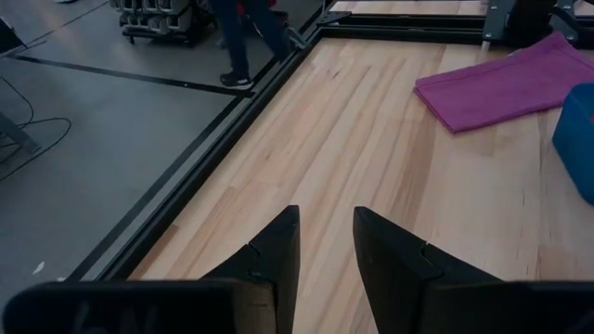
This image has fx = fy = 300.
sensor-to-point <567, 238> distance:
11.2 inches
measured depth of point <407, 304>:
2.6 inches
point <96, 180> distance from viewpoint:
68.9 inches
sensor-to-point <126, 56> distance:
113.0 inches
